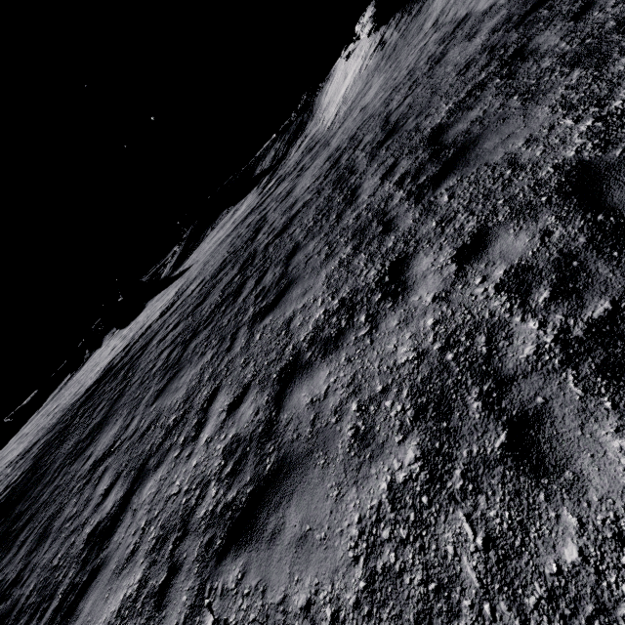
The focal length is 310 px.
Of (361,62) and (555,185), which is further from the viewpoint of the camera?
(361,62)

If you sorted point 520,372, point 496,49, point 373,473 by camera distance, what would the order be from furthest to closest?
point 496,49 → point 373,473 → point 520,372

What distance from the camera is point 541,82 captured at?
5.03 m

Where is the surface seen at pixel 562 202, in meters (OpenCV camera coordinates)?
(2.58, -1.13, 3.21)

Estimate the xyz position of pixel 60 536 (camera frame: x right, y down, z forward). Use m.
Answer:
(-5.62, 4.99, 6.96)

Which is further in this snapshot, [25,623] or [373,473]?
[25,623]

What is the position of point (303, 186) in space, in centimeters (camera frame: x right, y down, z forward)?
(-37, -505, 1248)

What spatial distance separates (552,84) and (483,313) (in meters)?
4.42

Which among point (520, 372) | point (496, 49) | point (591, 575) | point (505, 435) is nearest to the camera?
point (591, 575)

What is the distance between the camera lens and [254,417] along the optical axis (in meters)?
4.55

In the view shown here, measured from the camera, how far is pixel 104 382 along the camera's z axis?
1454 centimetres

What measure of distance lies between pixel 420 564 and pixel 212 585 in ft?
7.52

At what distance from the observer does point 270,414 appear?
4.33 metres

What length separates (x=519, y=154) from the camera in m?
4.25

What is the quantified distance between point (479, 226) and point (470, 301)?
1.23m

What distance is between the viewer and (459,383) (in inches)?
107

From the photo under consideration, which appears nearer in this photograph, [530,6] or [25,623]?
[25,623]

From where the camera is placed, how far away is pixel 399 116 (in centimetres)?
899

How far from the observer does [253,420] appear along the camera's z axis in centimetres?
452

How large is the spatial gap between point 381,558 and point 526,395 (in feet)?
5.23

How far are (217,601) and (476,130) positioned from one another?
751 centimetres

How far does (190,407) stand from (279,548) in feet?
13.5

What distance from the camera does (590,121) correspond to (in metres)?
3.71
